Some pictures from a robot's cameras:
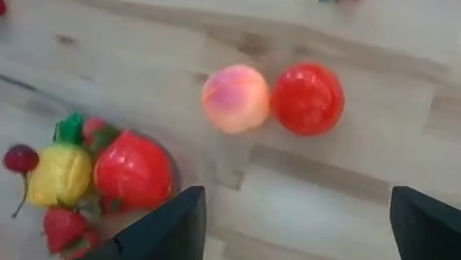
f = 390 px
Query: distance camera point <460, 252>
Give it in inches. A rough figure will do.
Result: 3 inches.
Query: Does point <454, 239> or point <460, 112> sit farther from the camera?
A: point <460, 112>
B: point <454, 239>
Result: A: point <460, 112>
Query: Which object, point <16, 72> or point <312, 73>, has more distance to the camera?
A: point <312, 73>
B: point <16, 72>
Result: B: point <16, 72>
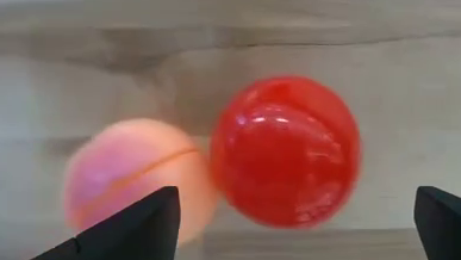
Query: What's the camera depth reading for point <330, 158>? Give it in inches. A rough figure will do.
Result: 5 inches.
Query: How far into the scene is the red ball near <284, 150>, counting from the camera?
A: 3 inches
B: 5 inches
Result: B: 5 inches
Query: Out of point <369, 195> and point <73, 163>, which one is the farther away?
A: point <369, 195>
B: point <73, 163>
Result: A: point <369, 195>
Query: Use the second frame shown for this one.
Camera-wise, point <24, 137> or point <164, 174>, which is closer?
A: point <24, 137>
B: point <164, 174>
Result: B: point <164, 174>
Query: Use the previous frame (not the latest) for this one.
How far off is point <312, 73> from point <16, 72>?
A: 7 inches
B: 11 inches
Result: B: 11 inches
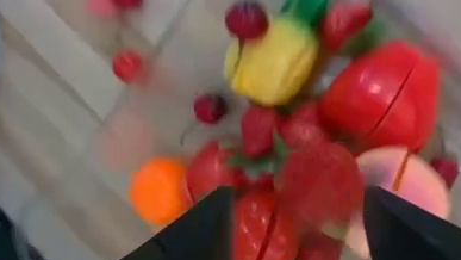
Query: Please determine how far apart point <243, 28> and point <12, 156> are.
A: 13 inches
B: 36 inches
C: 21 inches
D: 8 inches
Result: A: 13 inches
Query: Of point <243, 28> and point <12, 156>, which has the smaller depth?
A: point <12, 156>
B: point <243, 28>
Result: B: point <243, 28>
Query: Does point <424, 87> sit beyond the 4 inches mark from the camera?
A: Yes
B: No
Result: A: Yes
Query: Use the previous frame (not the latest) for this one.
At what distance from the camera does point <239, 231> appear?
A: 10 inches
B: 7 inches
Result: B: 7 inches
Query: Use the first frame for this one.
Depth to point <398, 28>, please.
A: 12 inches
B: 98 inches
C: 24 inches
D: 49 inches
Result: A: 12 inches
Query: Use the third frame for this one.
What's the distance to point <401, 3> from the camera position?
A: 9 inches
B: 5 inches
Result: A: 9 inches
